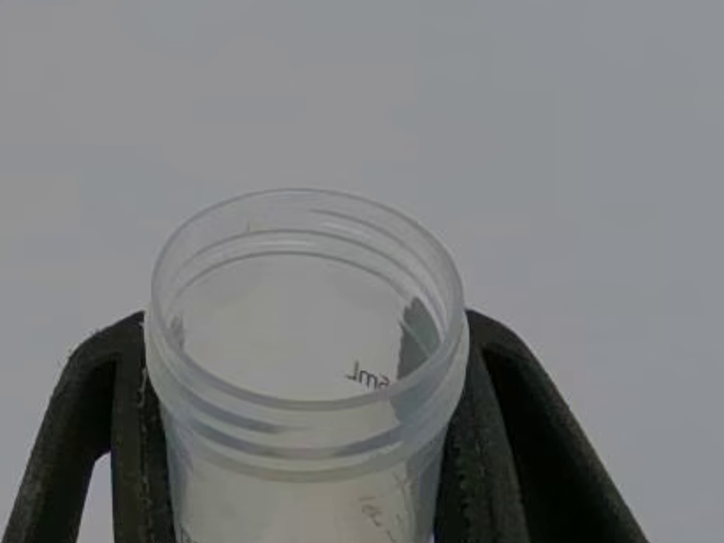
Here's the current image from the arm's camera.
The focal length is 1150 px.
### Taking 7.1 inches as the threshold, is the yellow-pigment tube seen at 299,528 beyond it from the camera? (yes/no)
no

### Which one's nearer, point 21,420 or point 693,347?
point 693,347

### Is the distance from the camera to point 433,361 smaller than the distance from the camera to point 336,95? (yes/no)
yes

